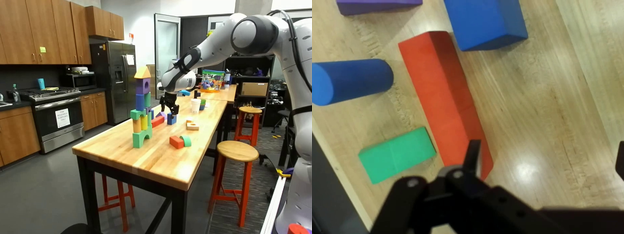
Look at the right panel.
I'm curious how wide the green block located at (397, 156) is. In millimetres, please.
~38 mm

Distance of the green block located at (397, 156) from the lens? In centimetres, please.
~27.1 cm

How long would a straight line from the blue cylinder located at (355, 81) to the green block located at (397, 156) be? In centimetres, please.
~8.7 cm

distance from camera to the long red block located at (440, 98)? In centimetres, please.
~23.7 cm

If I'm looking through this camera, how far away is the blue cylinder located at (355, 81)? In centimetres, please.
~23.6 cm

